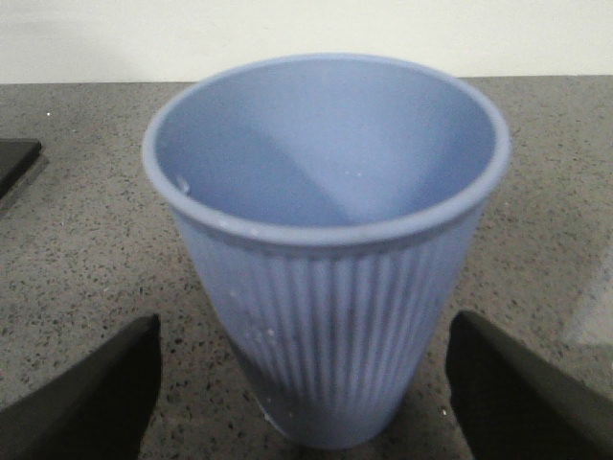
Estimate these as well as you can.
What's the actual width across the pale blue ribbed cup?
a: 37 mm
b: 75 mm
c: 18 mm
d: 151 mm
b
